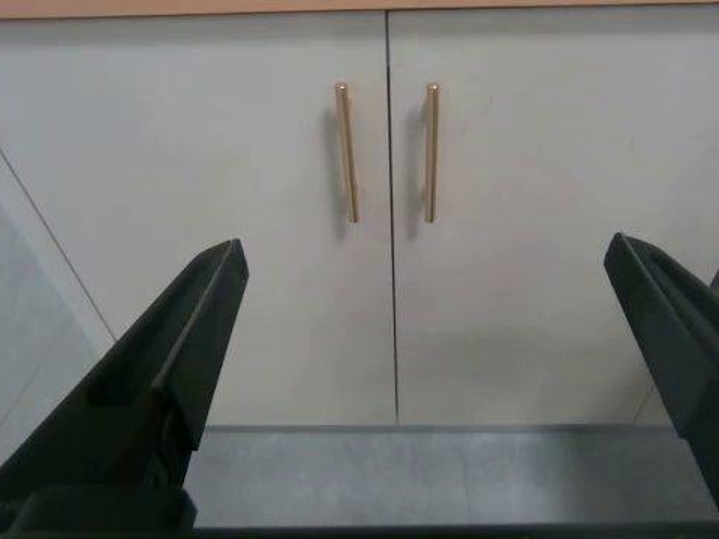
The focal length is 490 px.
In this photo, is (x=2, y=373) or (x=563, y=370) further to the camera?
(x=563, y=370)

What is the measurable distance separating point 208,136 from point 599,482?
813 millimetres

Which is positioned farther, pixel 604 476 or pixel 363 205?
pixel 604 476

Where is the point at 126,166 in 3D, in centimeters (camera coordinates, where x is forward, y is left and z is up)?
(48.3, 22.1, 9.8)

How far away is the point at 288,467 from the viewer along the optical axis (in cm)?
85.5

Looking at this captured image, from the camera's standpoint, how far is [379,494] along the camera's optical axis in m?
0.815

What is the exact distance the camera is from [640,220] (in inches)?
20.03

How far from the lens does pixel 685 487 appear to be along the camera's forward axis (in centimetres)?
79.4

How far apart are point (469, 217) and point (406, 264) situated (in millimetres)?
91

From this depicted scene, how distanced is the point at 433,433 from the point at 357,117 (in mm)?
632

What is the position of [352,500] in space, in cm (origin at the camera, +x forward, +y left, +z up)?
(81.3, 1.1, -38.4)

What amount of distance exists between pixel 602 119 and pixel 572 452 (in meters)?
0.640

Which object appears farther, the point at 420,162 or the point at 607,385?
the point at 607,385

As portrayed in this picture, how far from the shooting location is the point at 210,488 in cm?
83.9

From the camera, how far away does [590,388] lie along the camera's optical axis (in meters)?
0.726

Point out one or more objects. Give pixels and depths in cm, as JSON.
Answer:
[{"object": "cabinet doors", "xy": [402, 225], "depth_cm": 52.0}]

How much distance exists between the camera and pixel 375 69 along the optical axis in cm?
40.8

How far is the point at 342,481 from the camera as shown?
834mm
